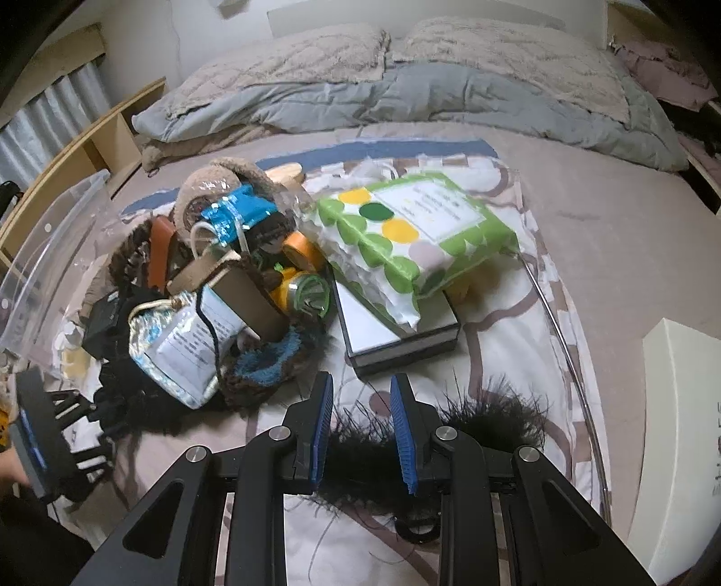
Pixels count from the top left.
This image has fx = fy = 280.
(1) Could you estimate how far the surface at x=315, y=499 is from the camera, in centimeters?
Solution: Approximately 18.3cm.
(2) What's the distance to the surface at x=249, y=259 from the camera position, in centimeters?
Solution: Approximately 18.4cm.
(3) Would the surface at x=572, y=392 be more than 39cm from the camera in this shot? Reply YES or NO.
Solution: NO.
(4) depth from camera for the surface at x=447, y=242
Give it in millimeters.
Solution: Approximately 184mm.
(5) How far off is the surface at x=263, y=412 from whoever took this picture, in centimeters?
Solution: Approximately 23.0cm.
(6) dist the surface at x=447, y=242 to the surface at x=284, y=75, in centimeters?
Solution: Approximately 66.2cm.
